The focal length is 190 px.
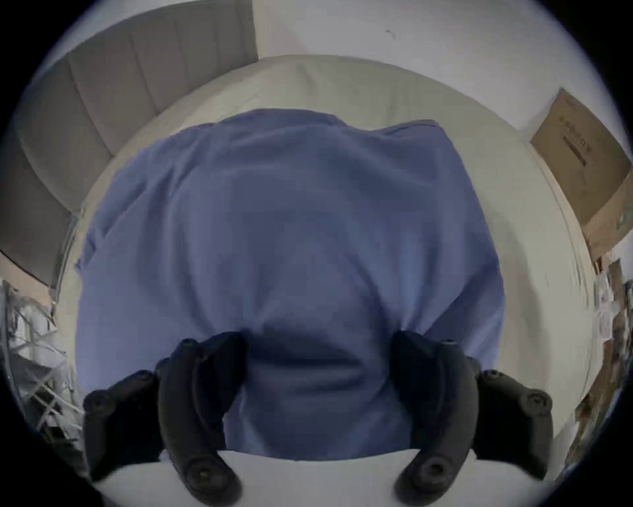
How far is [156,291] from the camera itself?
14.8 cm

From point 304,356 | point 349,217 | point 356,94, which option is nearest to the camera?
point 304,356

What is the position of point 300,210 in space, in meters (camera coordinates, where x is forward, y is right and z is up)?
(0.158, -0.014, 0.037)

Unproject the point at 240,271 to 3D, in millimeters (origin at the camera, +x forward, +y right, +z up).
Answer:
(147, -64, -15)

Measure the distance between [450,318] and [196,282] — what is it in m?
0.231

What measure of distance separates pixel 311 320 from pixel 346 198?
4.19 inches

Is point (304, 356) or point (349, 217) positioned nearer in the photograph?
point (304, 356)

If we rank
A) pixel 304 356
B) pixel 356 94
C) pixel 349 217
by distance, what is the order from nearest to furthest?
pixel 304 356 → pixel 349 217 → pixel 356 94

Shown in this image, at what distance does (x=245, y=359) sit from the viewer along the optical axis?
129 mm

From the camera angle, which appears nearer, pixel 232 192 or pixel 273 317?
pixel 273 317

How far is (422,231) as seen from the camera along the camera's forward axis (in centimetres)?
15.1

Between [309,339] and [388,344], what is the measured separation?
0.204 feet

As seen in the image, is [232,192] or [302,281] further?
[232,192]

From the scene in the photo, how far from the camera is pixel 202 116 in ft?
0.679

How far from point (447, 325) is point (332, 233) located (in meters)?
0.131

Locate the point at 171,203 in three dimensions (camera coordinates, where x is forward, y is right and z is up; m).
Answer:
(0.171, -0.170, 0.059)

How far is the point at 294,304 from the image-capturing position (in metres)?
0.136

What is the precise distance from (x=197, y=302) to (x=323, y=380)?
12.6cm

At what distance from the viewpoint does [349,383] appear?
0.119 meters

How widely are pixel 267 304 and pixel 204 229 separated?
9.6 centimetres

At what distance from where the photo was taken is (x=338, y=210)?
15.7 cm

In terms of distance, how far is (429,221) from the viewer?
153mm

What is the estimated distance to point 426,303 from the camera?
13.7 centimetres
